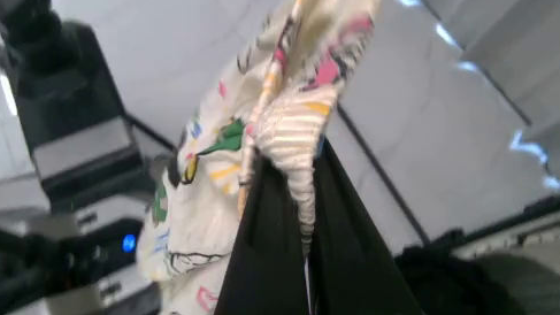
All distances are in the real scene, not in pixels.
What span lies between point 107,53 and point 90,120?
0.732 meters

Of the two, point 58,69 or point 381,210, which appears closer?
point 58,69

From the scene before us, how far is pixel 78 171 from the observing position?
0.519m

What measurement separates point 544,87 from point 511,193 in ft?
1.312

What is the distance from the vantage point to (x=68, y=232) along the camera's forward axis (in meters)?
0.491

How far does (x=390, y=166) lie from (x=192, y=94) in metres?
0.703

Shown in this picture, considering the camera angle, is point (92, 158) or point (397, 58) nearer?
point (92, 158)

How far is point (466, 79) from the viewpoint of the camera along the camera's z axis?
1.535 meters

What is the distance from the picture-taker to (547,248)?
31.35 inches

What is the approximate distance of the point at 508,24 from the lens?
1.349 meters

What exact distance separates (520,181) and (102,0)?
64.14 inches

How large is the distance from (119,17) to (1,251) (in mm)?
1096

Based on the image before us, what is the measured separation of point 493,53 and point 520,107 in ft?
0.768

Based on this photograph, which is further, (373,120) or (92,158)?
(373,120)

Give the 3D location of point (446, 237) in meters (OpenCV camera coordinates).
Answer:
(0.516, 0.247, 1.182)

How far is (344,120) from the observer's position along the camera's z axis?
1.306 m

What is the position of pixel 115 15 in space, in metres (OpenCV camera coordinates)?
(-0.570, -0.492, 1.239)

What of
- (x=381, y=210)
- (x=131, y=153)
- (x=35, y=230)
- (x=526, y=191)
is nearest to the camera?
(x=35, y=230)

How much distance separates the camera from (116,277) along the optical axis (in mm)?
492

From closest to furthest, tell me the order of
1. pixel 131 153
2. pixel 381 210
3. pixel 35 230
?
pixel 35 230, pixel 131 153, pixel 381 210

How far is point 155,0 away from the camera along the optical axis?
1.308m

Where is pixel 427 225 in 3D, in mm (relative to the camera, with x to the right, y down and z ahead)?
(469, 218, 1217)

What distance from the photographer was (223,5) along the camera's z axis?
4.546 feet
